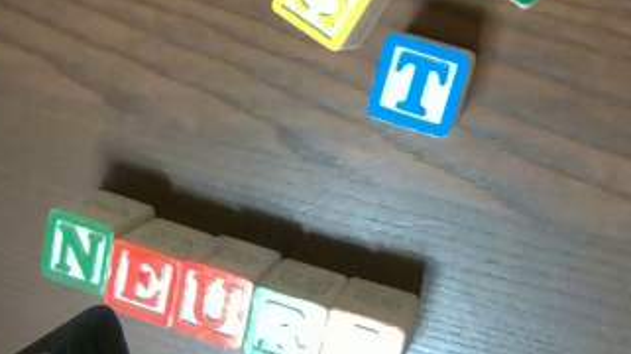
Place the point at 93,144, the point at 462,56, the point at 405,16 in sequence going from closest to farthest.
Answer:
the point at 462,56
the point at 405,16
the point at 93,144

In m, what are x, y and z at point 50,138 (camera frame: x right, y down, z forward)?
(-0.117, -0.018, 0.304)

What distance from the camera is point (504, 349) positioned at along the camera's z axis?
0.258m

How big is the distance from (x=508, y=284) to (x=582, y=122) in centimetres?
7.1

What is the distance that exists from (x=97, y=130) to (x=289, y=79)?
0.093 m

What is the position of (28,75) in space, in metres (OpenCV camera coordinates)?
(-0.126, -0.046, 0.300)

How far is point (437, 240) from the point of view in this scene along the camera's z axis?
256 millimetres

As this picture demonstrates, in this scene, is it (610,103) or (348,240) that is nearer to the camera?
(610,103)

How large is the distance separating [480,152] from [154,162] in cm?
14.1

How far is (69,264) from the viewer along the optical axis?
0.909 feet

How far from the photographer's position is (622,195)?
0.229 metres

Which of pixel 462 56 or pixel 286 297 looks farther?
pixel 286 297

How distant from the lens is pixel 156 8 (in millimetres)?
273

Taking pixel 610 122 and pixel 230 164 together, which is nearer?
pixel 610 122

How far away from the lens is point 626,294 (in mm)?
237

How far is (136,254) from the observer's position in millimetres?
266

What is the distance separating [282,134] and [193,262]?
0.198ft

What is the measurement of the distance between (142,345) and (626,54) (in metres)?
0.244

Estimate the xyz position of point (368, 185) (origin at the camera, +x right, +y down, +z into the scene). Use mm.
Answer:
(22, 3, 261)

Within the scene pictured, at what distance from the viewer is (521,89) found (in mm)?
232

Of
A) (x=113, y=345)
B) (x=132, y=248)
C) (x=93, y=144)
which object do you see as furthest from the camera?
(x=93, y=144)

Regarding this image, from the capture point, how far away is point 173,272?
262 mm

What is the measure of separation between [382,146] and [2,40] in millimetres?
178
